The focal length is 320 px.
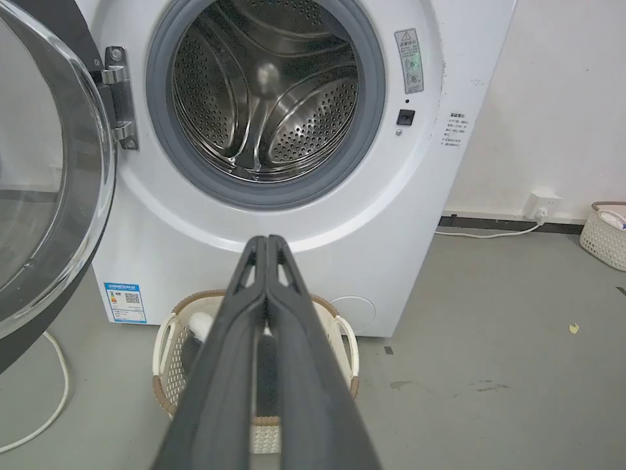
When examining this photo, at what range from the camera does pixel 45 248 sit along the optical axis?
29.6cm

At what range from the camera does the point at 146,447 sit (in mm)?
474

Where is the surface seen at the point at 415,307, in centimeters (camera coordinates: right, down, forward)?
(25.7, 18.3, 84.7)

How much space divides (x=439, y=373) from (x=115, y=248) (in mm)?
681

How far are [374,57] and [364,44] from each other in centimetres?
2.2

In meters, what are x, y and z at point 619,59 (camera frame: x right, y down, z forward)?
(0.886, -0.507, 0.953)

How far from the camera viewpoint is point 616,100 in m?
1.021

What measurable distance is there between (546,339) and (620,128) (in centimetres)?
77.6

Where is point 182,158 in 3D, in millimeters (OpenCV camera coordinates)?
(-203, -118, 471)

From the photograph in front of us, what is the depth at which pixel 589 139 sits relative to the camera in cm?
108.6

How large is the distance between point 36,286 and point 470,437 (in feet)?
2.270

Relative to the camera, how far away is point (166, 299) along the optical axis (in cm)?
59.5

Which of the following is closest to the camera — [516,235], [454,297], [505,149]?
[454,297]

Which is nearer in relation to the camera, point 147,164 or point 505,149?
point 147,164

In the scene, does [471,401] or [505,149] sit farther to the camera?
[505,149]

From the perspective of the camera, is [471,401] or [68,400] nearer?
[68,400]

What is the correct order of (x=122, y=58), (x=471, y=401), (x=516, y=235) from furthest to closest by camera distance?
(x=516, y=235), (x=471, y=401), (x=122, y=58)

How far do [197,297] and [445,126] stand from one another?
0.483m

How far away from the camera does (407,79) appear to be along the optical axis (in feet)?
1.459

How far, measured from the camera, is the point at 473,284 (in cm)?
95.4

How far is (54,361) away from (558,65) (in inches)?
57.66

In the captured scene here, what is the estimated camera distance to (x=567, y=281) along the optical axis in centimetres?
102.2

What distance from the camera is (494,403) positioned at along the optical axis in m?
0.648
